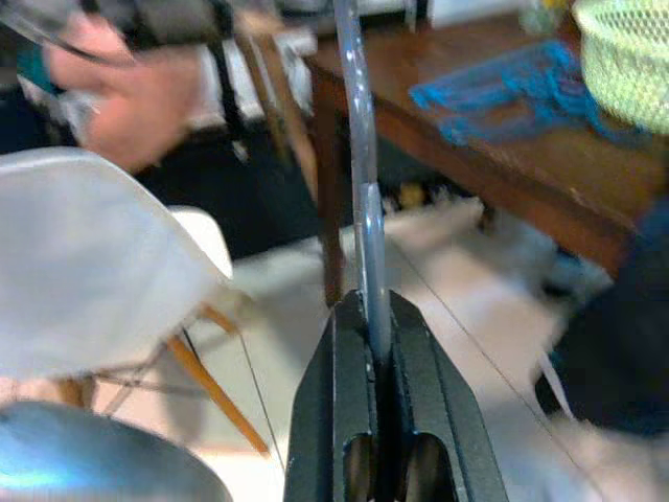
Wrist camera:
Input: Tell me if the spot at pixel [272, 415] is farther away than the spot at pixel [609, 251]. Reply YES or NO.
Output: YES
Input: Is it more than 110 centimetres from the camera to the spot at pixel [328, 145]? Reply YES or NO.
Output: NO
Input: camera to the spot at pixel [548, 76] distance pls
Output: Approx. 59 centimetres
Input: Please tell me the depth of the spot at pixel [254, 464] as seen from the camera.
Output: Approx. 85 centimetres
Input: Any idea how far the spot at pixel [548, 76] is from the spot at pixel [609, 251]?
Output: Approx. 33 centimetres
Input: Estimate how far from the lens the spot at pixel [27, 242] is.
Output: Approx. 43 centimetres
